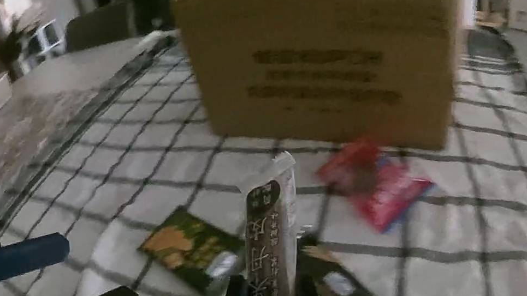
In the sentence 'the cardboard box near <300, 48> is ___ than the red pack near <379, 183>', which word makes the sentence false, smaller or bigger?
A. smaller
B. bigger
A.
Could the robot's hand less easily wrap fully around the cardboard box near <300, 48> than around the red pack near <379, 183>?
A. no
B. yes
B.
